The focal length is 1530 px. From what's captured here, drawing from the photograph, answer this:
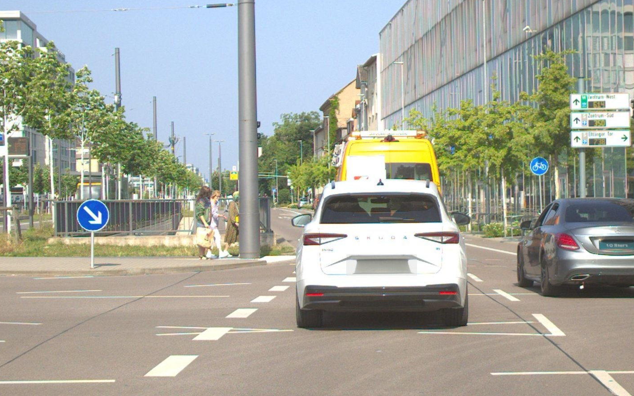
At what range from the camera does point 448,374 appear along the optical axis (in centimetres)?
1220

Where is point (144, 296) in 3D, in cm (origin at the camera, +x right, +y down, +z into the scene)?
(-250, 142, 2233)

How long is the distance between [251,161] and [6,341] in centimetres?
1996

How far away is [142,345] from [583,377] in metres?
4.55

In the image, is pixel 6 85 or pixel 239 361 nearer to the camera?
pixel 239 361

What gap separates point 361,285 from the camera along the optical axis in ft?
49.7

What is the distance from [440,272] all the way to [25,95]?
2762cm

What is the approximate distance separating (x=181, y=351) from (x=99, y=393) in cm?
292

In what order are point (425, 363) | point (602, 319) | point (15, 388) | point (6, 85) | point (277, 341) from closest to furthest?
point (15, 388) < point (425, 363) < point (277, 341) < point (602, 319) < point (6, 85)

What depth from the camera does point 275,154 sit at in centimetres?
3544

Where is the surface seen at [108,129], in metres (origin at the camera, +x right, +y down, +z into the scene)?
(-8.33, -2.71, 61.33)

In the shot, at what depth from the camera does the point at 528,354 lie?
538 inches

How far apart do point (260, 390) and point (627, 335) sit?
17.3 ft

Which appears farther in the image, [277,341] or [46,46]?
[46,46]

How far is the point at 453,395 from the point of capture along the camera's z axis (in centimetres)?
1100

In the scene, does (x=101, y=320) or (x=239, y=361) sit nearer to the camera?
(x=239, y=361)

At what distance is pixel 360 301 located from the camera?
1524 cm

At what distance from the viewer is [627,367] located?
12.7 m

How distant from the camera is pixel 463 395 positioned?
36.1 ft

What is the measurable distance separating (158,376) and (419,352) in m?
2.78

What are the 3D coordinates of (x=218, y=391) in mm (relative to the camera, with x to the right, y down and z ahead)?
(-733, 1428, 11391)

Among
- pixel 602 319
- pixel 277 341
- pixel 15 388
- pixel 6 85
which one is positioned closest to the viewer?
pixel 15 388

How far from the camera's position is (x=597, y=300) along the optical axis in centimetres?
2045
